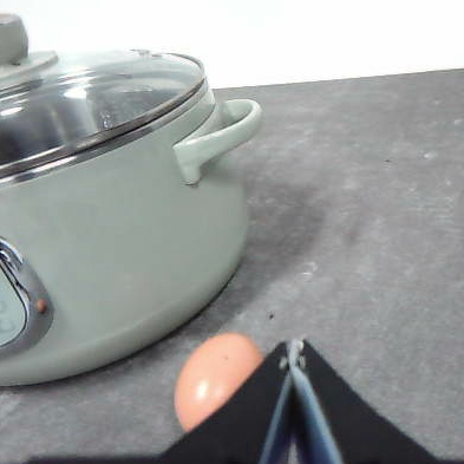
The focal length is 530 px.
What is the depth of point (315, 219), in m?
0.447
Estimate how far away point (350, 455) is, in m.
0.079
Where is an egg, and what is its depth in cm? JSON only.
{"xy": [222, 363], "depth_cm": 26.3}
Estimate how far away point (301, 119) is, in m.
0.660
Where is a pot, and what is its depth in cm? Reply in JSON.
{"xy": [78, 213], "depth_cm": 26.5}
